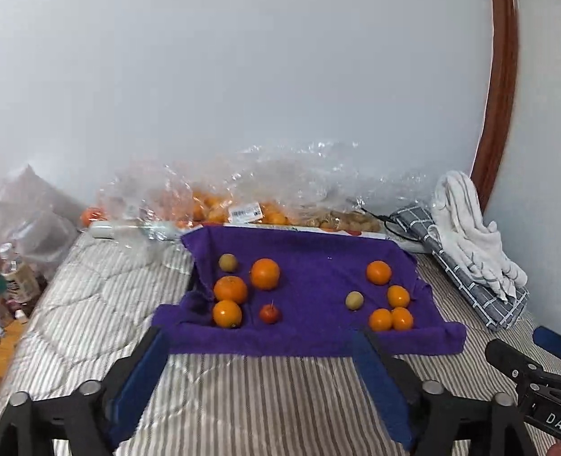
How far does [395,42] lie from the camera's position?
18.34 inches

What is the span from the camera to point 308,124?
540mm

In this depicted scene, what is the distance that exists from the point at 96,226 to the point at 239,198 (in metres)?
0.270

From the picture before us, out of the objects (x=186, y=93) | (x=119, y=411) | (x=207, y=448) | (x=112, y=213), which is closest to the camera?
(x=119, y=411)

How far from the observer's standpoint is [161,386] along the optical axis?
8.92 inches

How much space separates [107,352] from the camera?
0.245 meters

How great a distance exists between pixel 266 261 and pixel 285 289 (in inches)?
1.92

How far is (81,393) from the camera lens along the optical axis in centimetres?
5.6

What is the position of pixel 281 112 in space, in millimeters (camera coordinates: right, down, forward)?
(5, -231, 521)

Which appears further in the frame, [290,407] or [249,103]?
[249,103]

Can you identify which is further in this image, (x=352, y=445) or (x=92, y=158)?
(x=92, y=158)

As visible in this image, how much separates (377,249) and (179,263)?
32.7cm

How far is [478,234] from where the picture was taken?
0.409m

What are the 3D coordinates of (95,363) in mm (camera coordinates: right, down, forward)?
(-204, 146, 228)

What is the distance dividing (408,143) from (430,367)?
19.53 inches

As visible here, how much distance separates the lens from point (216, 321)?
290 millimetres

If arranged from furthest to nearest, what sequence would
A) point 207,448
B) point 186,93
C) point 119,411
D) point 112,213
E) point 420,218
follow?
point 420,218, point 186,93, point 112,213, point 207,448, point 119,411

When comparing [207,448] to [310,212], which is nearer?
[207,448]

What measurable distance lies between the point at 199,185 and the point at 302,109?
0.829 ft

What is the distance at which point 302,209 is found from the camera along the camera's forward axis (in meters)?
0.513

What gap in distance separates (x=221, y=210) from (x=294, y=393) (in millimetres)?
338

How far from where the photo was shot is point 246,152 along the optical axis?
1.709 ft

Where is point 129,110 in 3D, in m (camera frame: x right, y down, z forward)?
(-0.296, -0.246, 0.464)
